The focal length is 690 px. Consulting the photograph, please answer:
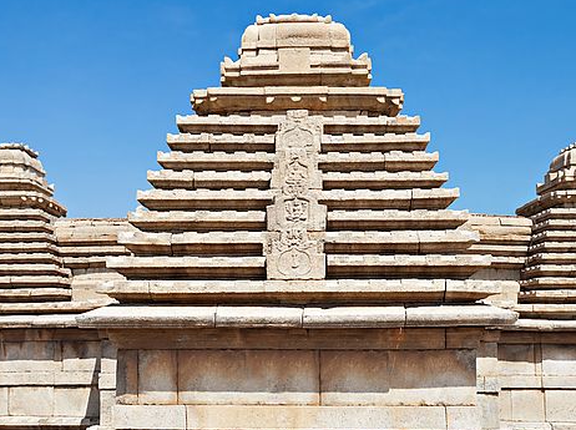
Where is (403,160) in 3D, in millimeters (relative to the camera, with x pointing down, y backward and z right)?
(-634, -8155, 1354)

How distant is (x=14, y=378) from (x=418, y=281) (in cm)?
882

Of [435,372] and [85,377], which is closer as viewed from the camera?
[435,372]

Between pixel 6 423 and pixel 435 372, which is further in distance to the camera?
pixel 6 423

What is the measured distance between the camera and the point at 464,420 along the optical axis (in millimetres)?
6844

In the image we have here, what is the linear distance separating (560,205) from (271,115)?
8282 millimetres

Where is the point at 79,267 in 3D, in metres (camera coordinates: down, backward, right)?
(1.13, -14.76, -4.46)

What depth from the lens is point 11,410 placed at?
41.3 feet

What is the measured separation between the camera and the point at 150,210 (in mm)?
7915

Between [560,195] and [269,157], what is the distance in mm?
8742

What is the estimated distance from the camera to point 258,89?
9.33m

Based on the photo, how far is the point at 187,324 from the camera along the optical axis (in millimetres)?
6963

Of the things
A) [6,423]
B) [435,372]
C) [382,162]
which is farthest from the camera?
[6,423]

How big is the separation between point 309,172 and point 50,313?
24.2 feet

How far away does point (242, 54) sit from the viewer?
10.4 m

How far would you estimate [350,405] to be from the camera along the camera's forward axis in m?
6.93

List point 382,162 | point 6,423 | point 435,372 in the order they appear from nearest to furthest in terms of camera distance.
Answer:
1. point 435,372
2. point 382,162
3. point 6,423

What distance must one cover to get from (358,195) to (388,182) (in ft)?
1.34

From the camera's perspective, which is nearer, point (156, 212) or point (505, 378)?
point (156, 212)

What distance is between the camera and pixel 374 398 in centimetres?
696

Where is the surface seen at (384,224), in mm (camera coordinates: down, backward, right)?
(117, -7693, 1079)

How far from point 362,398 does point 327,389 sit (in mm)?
370

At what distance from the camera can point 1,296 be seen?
13203 mm
